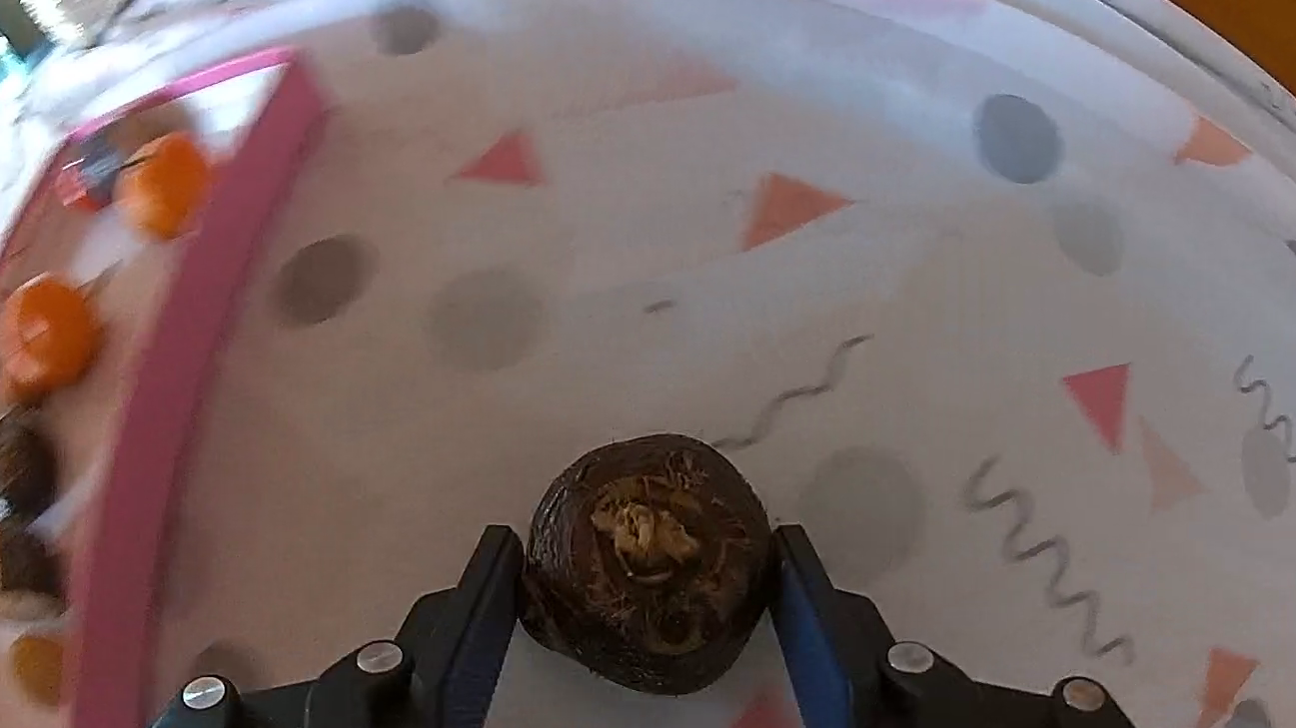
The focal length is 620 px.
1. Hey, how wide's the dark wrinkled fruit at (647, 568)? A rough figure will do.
45 millimeters
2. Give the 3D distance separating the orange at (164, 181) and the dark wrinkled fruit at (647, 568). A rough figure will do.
196 millimeters
